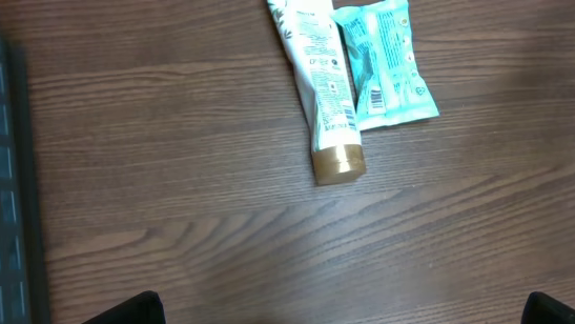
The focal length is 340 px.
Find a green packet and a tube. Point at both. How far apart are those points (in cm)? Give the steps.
Green packet: at (396, 101), depth ≈ 34.1 cm
Tube: at (333, 105), depth ≈ 31.2 cm
Difference across the image ≈ 6.4 cm
Depth difference = 34.1 - 31.2 = 2.9 cm
Distance = sqrt(difference across the image^2 + depth difference^2) = sqrt(6.4^2 + 2.9^2) = 7.0 cm
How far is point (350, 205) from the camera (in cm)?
34.9
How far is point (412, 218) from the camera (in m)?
0.354
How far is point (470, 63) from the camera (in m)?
0.380
